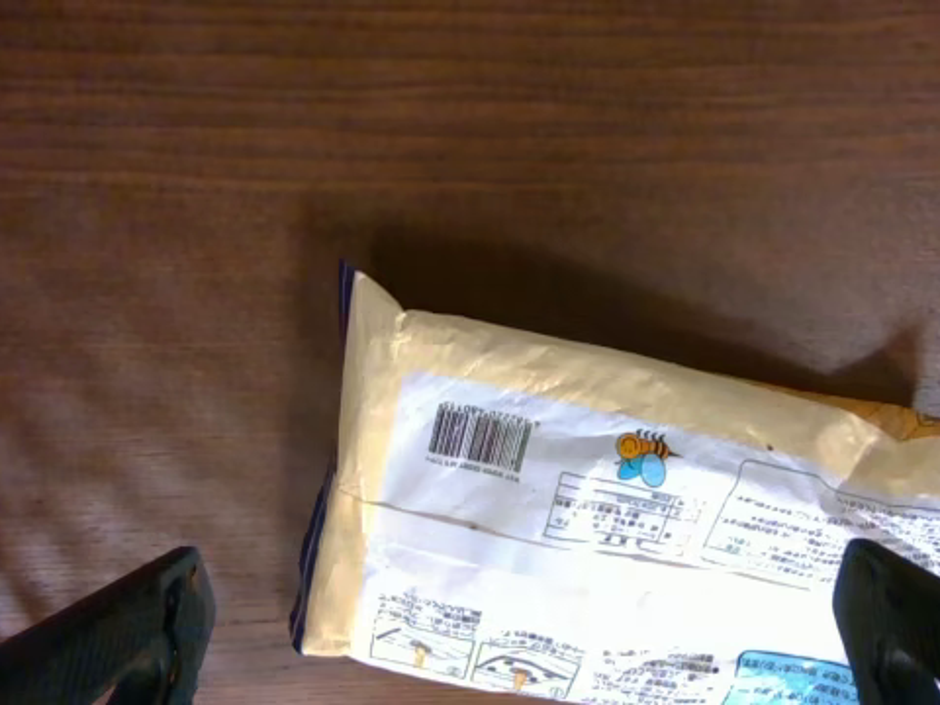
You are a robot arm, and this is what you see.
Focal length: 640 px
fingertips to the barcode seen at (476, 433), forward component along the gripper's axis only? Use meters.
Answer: About 0.069 meters
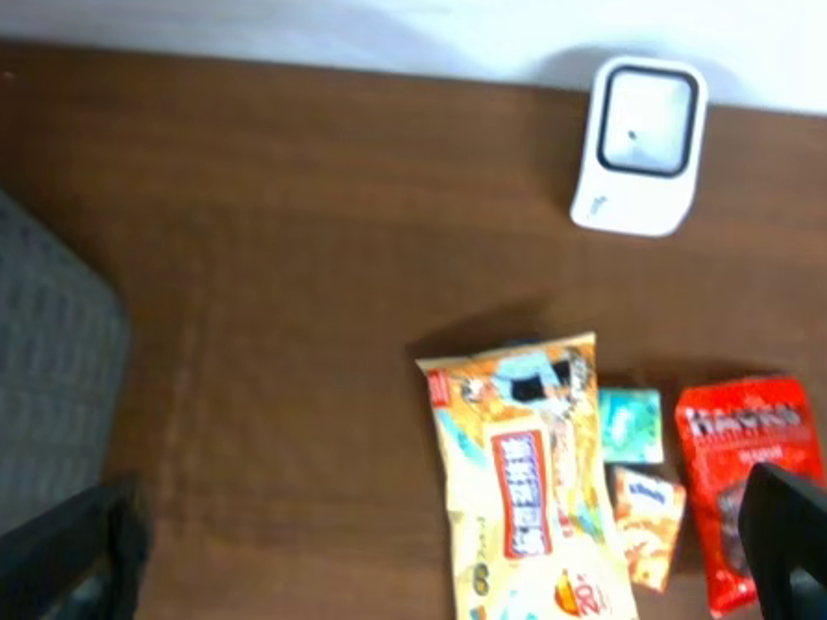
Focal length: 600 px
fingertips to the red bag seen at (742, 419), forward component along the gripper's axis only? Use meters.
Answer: About 0.293 meters
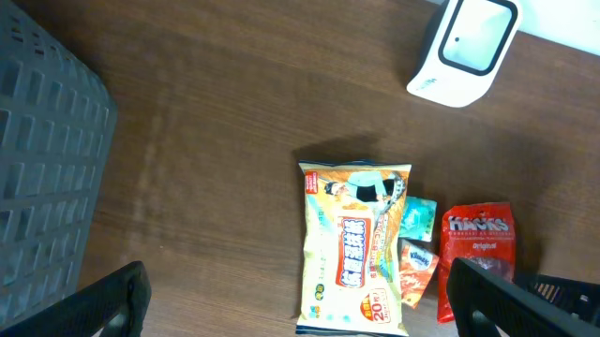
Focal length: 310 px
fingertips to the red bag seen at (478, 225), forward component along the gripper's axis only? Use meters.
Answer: About 0.257 meters
